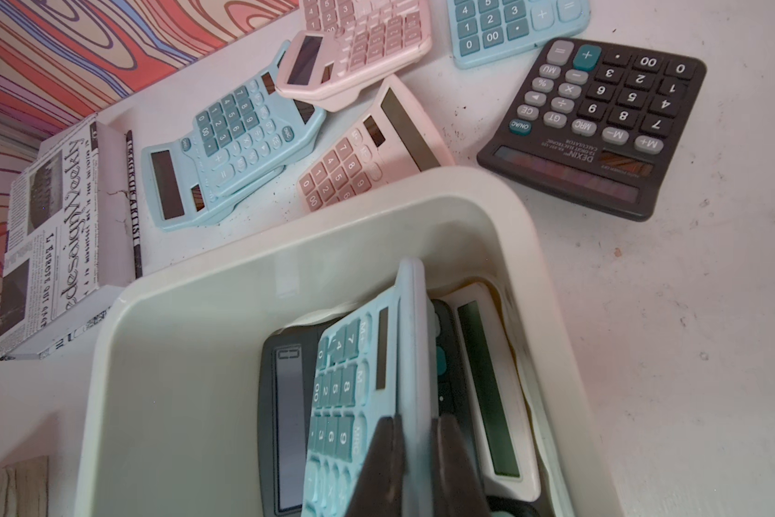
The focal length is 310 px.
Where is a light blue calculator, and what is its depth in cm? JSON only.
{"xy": [507, 16], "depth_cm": 28.3}
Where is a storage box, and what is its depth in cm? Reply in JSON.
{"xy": [70, 251], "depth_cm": 36.4}
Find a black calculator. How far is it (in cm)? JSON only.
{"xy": [590, 130], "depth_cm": 22.8}
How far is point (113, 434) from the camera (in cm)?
14.4
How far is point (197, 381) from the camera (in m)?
0.18
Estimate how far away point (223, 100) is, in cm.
35.2
